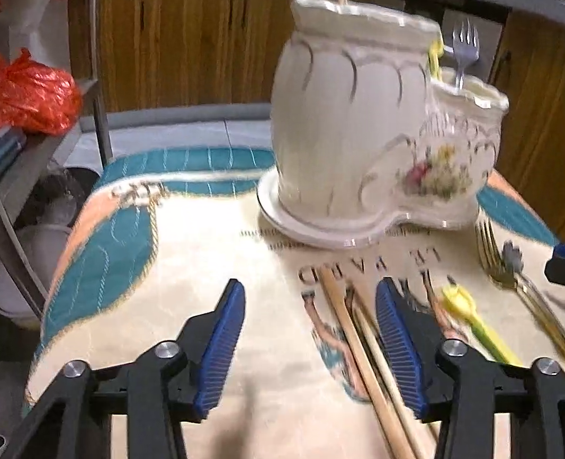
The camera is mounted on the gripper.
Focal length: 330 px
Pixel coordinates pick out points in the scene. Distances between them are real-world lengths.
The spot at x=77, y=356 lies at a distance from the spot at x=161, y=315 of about 5.5 cm.
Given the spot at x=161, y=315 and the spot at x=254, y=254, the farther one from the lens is the spot at x=254, y=254.
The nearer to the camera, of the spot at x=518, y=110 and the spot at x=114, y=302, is the spot at x=114, y=302.
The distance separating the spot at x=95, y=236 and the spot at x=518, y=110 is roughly 70.6 cm.
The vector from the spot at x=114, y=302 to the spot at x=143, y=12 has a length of 146.2 cm.
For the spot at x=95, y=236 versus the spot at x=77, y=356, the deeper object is the spot at x=95, y=236.
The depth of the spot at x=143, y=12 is 111.2 cm.
